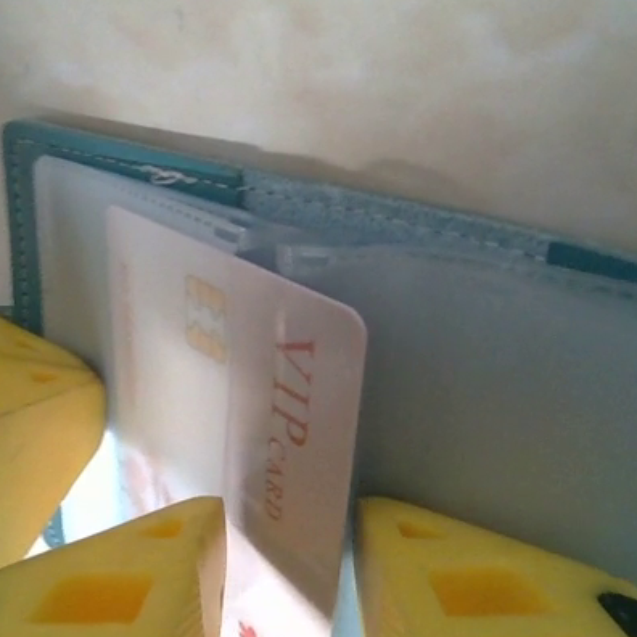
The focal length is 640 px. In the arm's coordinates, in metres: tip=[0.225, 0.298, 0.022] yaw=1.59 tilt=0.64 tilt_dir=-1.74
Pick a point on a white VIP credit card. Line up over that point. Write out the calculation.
White VIP credit card: at (238, 362)
Where the gripper would land: (290, 527)
Gap right in the picture ≈ -0.010 m
Gap up in the picture ≈ 0.023 m
Picture right, in the arm's axes = (cos(yaw), sin(yaw)) = (cos(1.59), sin(1.59)) = (-0.019, 1.000)
Picture up, in the arm's axes = (-sin(yaw), cos(yaw)) = (-1.000, -0.019)
Move = gap right × picture right + gap up × picture up = -0.010 × (-0.019, 1.000) + 0.023 × (-1.000, -0.019) = (-0.023, -0.010) m
New position = tip + move = (0.225, 0.298) + (-0.023, -0.010) = (0.202, 0.288) m
Length of the move = √((-0.023)² + (-0.010)²) = 0.025 m
Lined up already (within 0.02 m)? 0.025 ≥ 0.02, so no
